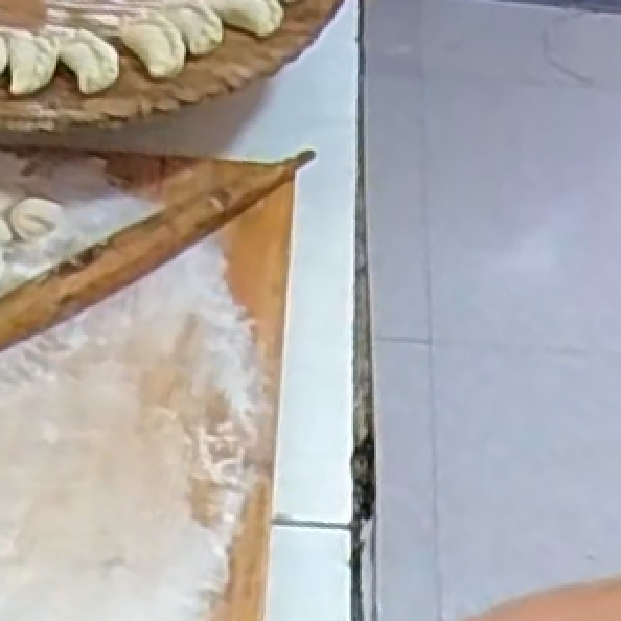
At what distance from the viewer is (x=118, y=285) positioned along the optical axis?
0.79 meters

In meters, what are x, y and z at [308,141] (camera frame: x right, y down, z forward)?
(-0.002, -0.130, 0.939)

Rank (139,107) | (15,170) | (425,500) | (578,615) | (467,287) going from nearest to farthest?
(578,615)
(139,107)
(15,170)
(425,500)
(467,287)

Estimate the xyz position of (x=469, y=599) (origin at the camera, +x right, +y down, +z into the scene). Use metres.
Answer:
(0.182, 0.330, 1.467)

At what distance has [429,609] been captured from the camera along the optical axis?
4.750 feet

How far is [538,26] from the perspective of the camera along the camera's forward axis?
7.611 feet

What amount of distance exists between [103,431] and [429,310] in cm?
110.7

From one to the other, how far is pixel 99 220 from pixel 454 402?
92.8 centimetres

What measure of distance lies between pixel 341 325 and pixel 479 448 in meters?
0.86

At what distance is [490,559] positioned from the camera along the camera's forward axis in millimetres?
1500

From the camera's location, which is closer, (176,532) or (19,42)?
(176,532)

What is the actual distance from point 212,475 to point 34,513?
100 mm

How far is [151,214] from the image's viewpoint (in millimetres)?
822

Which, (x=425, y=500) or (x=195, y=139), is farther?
(x=425, y=500)

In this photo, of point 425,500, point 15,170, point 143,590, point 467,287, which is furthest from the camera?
point 467,287

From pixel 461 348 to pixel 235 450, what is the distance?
1.07m

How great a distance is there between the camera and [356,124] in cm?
95.8

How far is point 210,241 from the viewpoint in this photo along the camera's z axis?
81.6cm

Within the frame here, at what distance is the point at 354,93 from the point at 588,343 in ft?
2.88

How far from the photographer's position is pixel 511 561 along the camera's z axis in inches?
59.37

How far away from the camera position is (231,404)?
0.74 meters

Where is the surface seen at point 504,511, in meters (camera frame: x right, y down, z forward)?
(0.240, 0.246, 1.566)
